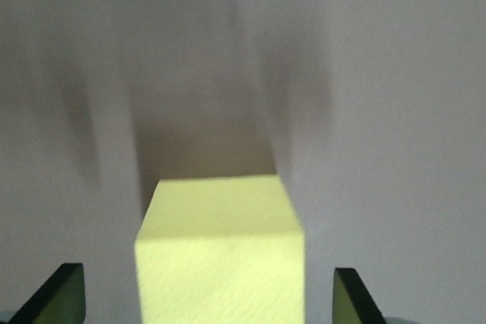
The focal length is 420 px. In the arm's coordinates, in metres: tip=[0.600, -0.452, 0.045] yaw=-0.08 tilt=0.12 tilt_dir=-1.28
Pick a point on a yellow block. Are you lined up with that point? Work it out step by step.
Yellow block: pixel (222, 243)
Spot straight below the gripper: (209, 288)
Offset right in the picture ≈ 0.005 m
Offset up in the picture ≈ 0.025 m
Picture right, in the arm's axes = (cos(yaw), sin(yaw)) = (cos(-0.08), sin(-0.08)) = (0.997, -0.080)
Picture up, in the arm's axes = (-sin(yaw), cos(yaw)) = (0.080, 0.997)
Move = offset right × picture right + offset up × picture up = 0.005 × (0.997, -0.080) + 0.025 × (0.080, 0.997) = (0.007, 0.025) m
New position = tip + move = (0.600, -0.452) + (0.007, 0.025) = (0.607, -0.427) m
Length of the move = √(0.007² + 0.025²) = 0.026 m
Lined up (within 0.02 m)? 0.026 ≥ 0.02, so no
